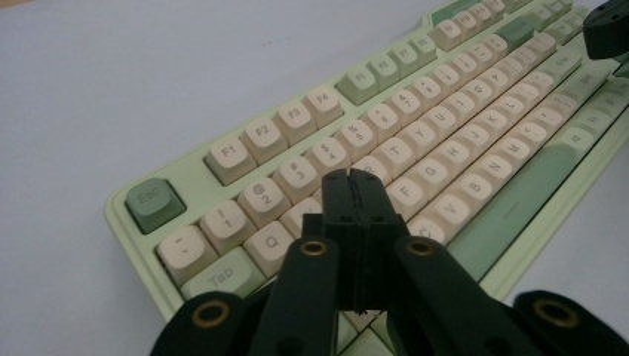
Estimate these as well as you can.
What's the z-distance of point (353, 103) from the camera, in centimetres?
18.3 centimetres
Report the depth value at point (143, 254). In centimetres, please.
12.6 centimetres
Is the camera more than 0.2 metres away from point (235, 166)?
no
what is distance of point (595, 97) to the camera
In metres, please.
0.200 metres
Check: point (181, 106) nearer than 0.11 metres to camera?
no
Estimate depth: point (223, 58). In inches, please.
9.5 inches
